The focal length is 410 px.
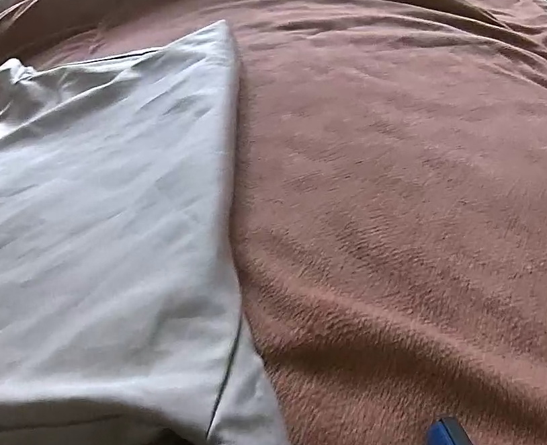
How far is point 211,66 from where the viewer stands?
0.808 feet

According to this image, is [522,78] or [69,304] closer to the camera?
[69,304]

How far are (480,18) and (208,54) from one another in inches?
10.13

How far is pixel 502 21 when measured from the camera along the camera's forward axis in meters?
0.348

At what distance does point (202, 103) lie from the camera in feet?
0.709

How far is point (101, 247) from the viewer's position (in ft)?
0.521

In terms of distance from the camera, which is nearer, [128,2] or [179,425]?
[179,425]

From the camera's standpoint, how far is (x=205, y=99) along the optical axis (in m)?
0.218

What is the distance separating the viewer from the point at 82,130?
0.234 m

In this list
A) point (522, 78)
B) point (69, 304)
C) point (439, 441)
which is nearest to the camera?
point (439, 441)

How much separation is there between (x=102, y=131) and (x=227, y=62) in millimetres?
83

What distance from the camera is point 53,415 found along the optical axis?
108 millimetres

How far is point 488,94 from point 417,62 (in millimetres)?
55

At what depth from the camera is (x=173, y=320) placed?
0.405 feet

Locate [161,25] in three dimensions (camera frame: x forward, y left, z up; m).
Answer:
(0.400, 0.117, 0.208)

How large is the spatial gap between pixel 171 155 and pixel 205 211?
4.9 centimetres

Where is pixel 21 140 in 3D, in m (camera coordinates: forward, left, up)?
(0.247, 0.167, 0.063)

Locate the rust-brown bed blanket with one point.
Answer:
[528,235]
